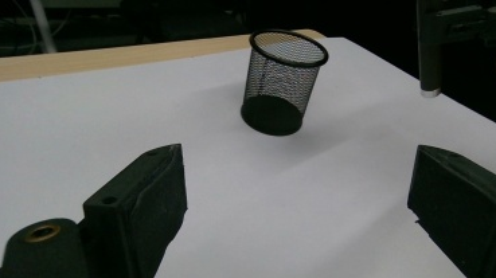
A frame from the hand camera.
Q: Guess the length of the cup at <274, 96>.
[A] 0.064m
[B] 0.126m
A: [B]
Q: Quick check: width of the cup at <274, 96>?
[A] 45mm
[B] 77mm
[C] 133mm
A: [B]
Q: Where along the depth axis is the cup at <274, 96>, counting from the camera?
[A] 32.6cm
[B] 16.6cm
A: [A]
